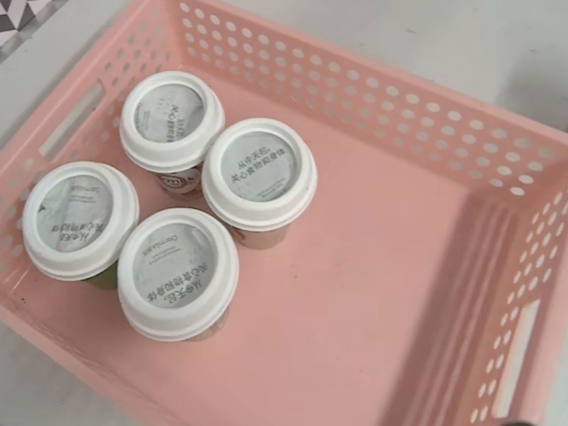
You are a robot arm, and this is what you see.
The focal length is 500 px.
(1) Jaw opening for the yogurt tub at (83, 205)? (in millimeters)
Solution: 69 mm
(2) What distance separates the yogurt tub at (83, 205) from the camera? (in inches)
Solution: 12.7 in
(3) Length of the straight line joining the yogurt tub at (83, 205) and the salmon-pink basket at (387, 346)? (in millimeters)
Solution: 215 mm
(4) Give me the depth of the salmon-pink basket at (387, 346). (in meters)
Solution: 0.332 m
